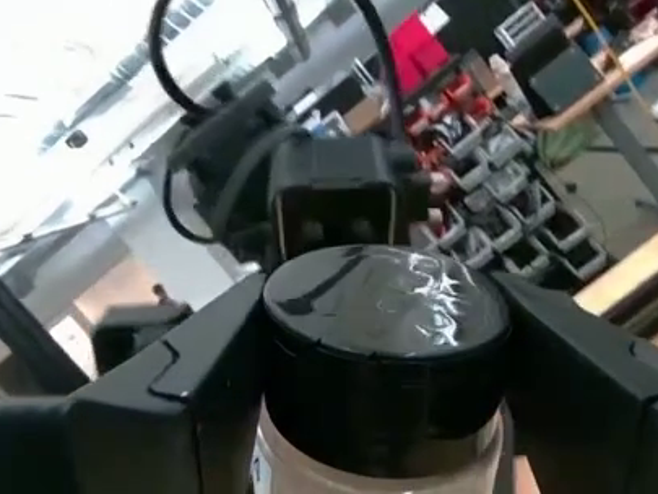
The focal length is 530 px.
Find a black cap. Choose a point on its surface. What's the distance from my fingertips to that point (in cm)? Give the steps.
Where the fingertips would meet: at (376, 294), depth: about 10.9 cm
Black cap: at (390, 322), depth: about 8.3 cm
Forward = object depth - fingertip depth = 8.3 - 10.9 = -2.6 cm
Right of the fingertips: about 0.0 cm
Down from the fingertips: about 0.0 cm
Total distance = sqrt(forward^2 + right^2 + down^2) = sqrt((-2.6)^2 + 0.0^2 + 0.0^2) = 2.6 cm
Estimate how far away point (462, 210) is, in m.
2.296
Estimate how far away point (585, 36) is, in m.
2.274
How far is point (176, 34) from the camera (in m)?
4.279
